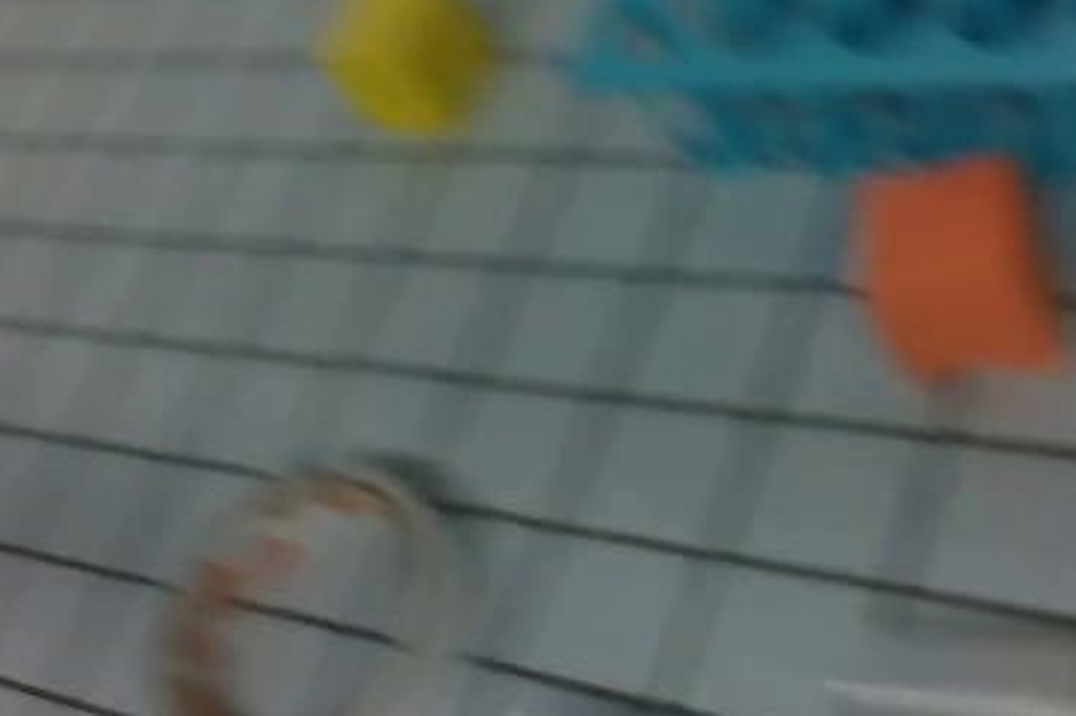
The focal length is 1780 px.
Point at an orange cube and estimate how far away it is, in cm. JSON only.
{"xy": [962, 303], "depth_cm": 39.3}
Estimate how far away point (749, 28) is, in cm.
45.6
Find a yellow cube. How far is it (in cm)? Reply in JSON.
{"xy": [403, 45], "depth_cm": 53.4}
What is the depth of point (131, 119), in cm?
65.1
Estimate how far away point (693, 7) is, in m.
0.466
